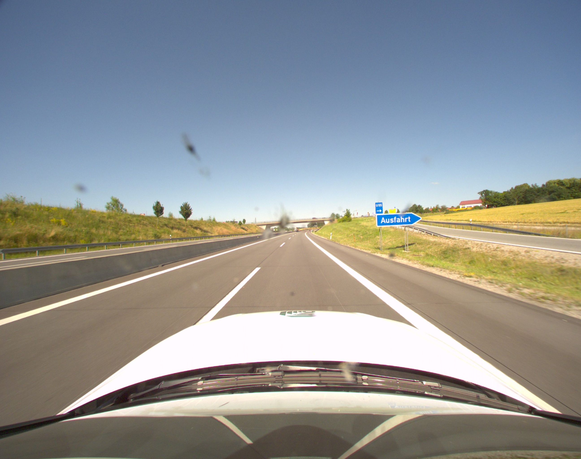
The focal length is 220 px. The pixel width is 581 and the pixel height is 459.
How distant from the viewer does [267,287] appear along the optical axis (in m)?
5.78

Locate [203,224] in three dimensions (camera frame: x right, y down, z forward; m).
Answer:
(-27.86, -1.04, 66.76)

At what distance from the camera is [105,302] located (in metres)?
4.77

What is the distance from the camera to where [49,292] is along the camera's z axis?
5404 mm

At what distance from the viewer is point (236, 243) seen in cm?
2241

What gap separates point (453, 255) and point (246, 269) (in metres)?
11.7

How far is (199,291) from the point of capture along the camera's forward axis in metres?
5.57

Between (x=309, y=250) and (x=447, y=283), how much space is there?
10.6 metres

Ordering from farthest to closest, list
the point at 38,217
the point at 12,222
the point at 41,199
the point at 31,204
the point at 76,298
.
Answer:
1. the point at 31,204
2. the point at 41,199
3. the point at 38,217
4. the point at 12,222
5. the point at 76,298

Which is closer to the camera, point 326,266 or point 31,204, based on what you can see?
point 326,266

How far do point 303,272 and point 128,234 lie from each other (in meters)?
35.8

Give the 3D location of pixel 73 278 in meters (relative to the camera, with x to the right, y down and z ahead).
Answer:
(-6.22, 1.38, 6.13)

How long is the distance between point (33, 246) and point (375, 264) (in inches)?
1170

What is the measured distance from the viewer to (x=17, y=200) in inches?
1051

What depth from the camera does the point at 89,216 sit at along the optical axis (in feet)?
104

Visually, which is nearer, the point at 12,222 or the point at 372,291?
the point at 372,291

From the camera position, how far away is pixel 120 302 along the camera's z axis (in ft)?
15.8

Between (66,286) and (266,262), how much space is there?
21.5 feet

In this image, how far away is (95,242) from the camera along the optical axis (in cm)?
2615

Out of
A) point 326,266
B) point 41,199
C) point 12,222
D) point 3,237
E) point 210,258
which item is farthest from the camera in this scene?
point 41,199

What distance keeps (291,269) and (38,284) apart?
6.89 metres

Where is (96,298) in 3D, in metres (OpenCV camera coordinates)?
(-4.60, 1.63, 5.06)

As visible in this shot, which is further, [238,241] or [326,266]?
[238,241]
